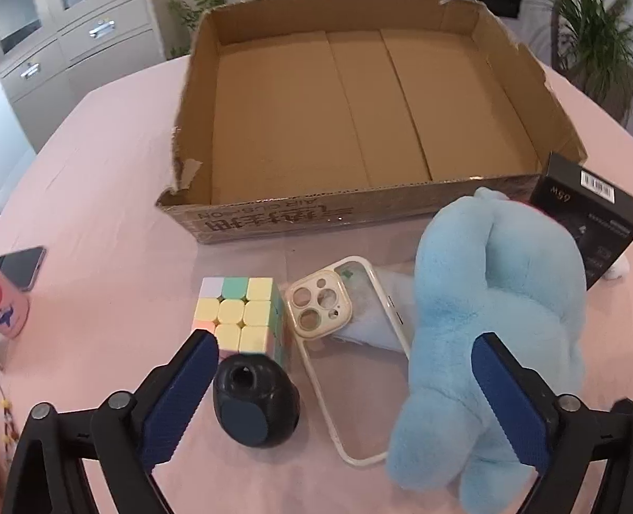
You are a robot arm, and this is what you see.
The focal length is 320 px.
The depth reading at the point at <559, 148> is two hundred eighty millimetres.
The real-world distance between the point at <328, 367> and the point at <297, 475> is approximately ninety-four millimetres.
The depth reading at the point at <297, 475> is two hundred five millimetres.
